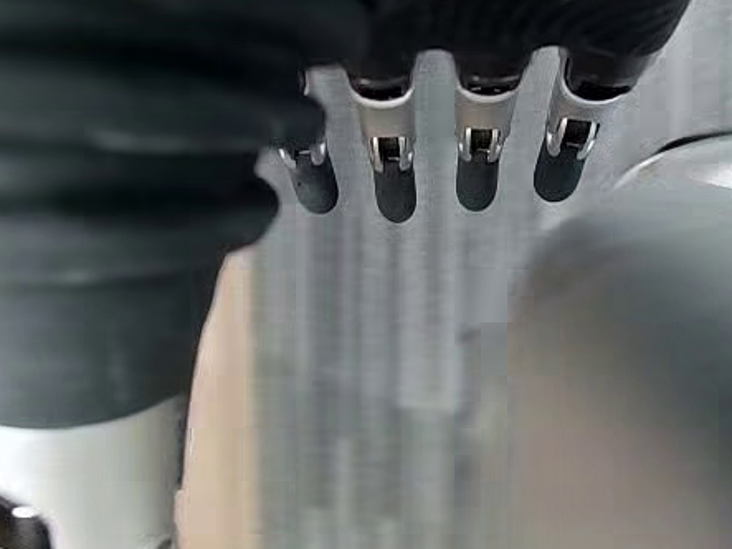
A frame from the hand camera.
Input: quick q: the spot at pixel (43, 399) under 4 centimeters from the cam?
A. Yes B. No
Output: B.
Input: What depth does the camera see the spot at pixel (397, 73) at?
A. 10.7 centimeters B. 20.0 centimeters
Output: A.
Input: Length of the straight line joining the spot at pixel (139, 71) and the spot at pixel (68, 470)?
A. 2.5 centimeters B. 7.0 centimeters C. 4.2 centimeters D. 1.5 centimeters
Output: C.
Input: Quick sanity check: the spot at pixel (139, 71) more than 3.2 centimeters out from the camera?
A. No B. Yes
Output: B.
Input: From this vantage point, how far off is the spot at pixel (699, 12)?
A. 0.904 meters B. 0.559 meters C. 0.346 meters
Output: B.
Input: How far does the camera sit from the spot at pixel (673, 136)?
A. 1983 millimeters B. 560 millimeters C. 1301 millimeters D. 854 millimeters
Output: B.
